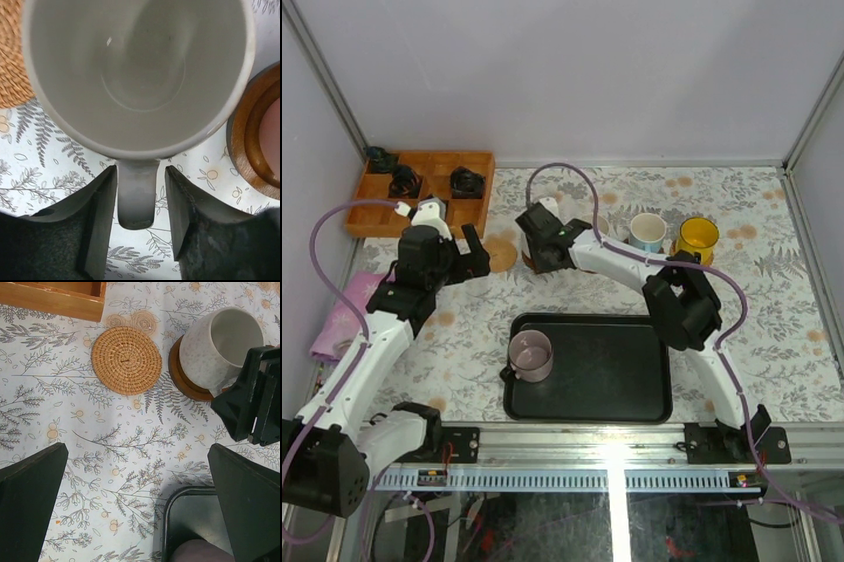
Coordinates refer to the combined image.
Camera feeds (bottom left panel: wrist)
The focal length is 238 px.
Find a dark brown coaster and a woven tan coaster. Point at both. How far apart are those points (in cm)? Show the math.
Dark brown coaster: pixel (181, 381), depth ≈ 34.2 cm
Woven tan coaster: pixel (127, 361), depth ≈ 32.8 cm
Offset across the image ≈ 8.2 cm
Depth offset = 34.2 − 32.8 = 1.4 cm
Distance = √(offset across the image² + depth offset²) = √(8.2² + 1.4²) = 8.3 cm
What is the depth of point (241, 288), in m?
0.41
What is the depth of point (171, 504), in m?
0.30
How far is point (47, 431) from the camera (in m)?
0.29
